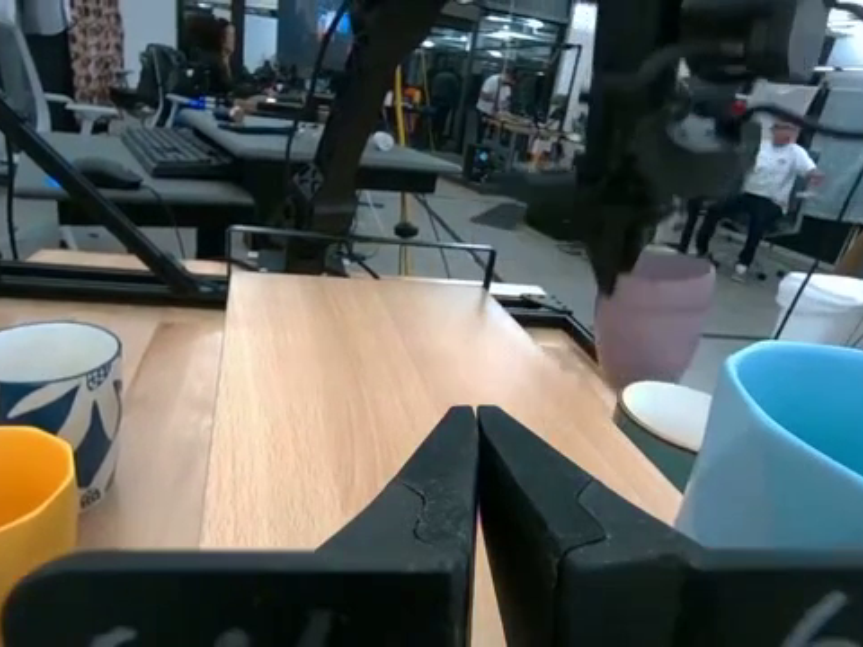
what in-plane offset gets the end effector aligned with the blue mug seen at column 831, row 478 in the wrist cam view
64 mm right, 7 mm down

Please report the distance between the lens and the blue mug seen at column 831, row 478.
106 mm

